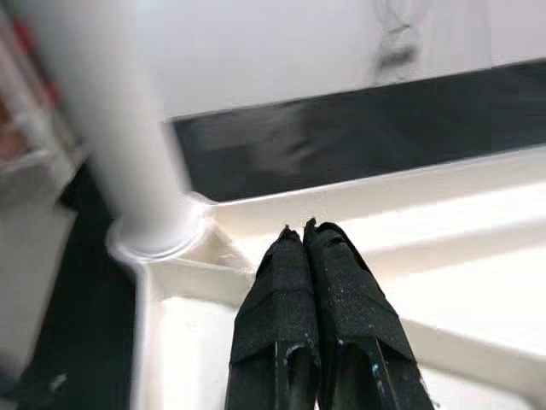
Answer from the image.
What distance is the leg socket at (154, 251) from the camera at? 187 mm.
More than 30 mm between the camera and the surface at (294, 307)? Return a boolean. True
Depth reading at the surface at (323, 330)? 63 mm.
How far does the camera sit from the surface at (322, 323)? 64 mm.
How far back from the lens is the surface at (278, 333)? 61 mm.
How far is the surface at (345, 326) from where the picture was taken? 61 mm.
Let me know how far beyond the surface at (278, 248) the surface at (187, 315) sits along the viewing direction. 97 mm.
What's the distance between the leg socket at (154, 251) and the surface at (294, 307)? 140 mm.
